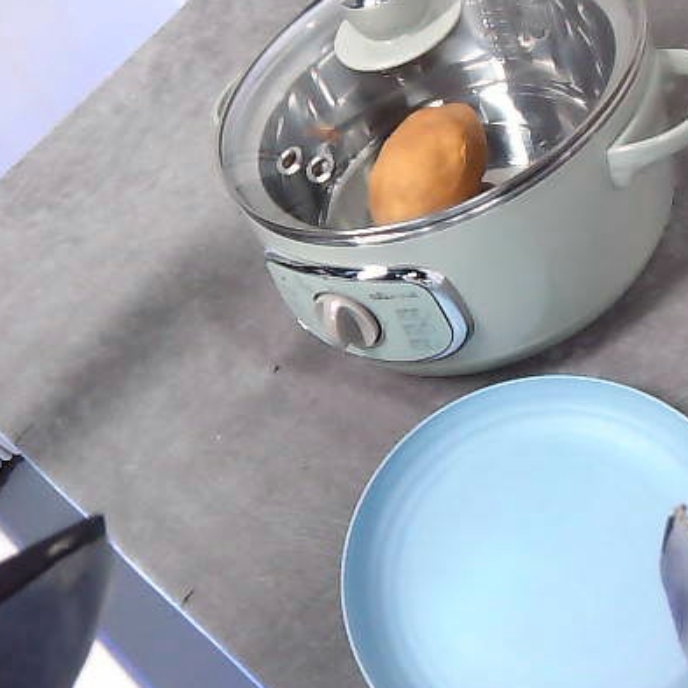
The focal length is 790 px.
> Pick up or down. In the frame, which way is the orange-brown potato at [429, 168] from the light-blue plate at [510, 627]?
A. up B. down
A
> State whether the fingertips appear to the right or left of the light-blue plate at [510, 627] in the image.
A. right B. left
B
> Which sideways move, left or right, gets the gripper away from the orange-brown potato at [429, 168]?
A. left B. right
A
